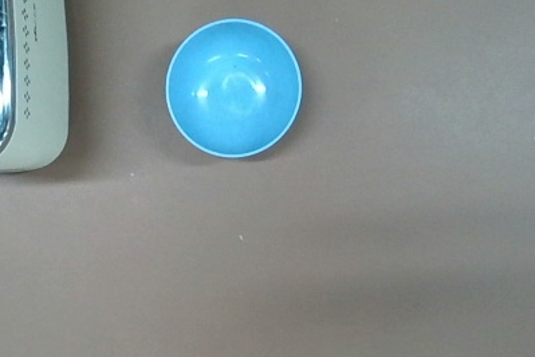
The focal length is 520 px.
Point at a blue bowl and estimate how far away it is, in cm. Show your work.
Position in the image: (235, 79)
Edge pixels: (233, 19), (233, 157)
Size in pixels = 157 − 19 = 138 px
True size ≈ 13.7 cm
Depth = focal length × true size / size in pixels = 520 × 13.7 / 138 = 51.6 cm
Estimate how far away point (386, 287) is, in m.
0.59
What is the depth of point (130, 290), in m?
0.59
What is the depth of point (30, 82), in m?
0.44
